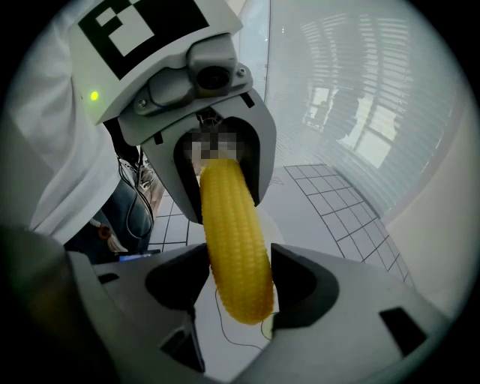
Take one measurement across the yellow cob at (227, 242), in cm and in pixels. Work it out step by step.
Actual size ≈ 4.3 cm
Edge pixels: (207, 248), (262, 234)
Apparent size = sqrt((262 - 207)^2 + (248 - 234)^2) = 57 px
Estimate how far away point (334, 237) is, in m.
0.186
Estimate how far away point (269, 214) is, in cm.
23.4
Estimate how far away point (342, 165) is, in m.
0.331
